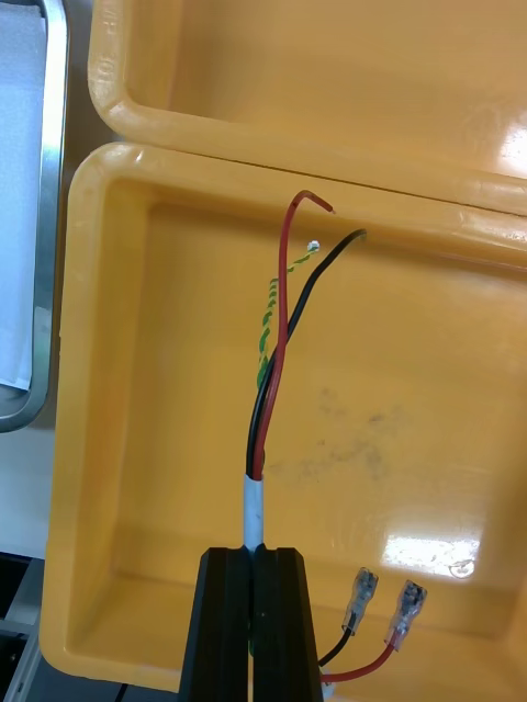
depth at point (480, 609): 32 cm.
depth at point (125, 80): 18 cm.
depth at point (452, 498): 30 cm.
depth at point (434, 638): 32 cm.
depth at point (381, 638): 31 cm.
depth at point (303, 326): 27 cm.
